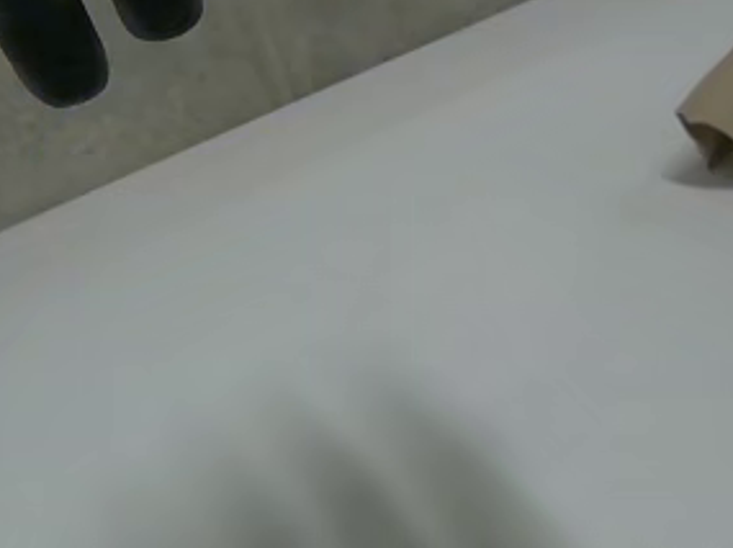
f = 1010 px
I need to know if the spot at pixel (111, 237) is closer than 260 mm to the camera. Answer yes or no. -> No.
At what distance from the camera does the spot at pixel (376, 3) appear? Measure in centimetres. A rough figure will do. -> 70 cm.
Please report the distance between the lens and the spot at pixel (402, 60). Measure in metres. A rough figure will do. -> 0.69 m.
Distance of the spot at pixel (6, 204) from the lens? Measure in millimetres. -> 644 mm.
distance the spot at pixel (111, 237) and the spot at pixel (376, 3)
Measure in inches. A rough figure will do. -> 10 in.
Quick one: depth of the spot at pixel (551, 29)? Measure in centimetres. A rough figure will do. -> 64 cm.
